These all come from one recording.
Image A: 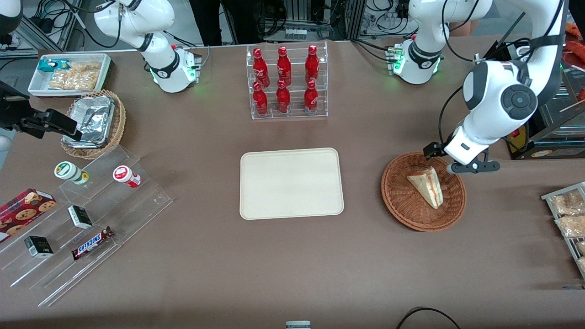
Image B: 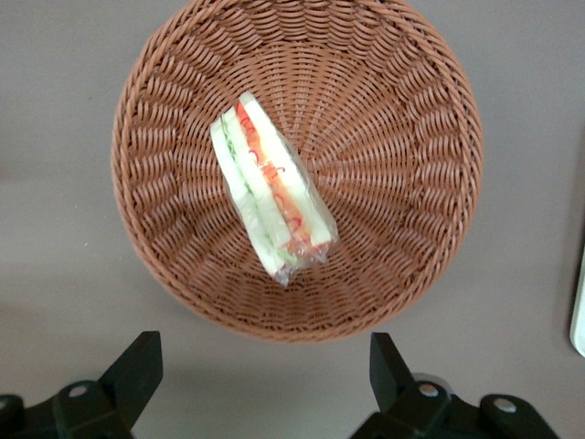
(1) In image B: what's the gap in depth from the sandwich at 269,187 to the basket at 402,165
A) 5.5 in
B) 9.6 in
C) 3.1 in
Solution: C
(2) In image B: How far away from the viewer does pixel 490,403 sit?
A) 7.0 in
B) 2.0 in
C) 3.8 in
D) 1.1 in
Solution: C
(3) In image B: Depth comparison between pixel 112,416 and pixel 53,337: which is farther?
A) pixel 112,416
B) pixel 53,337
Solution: B
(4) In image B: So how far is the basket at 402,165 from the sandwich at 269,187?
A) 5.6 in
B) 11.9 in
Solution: A
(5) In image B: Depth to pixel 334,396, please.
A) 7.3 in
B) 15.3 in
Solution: B
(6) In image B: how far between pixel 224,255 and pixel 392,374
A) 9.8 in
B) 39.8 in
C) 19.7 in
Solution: A
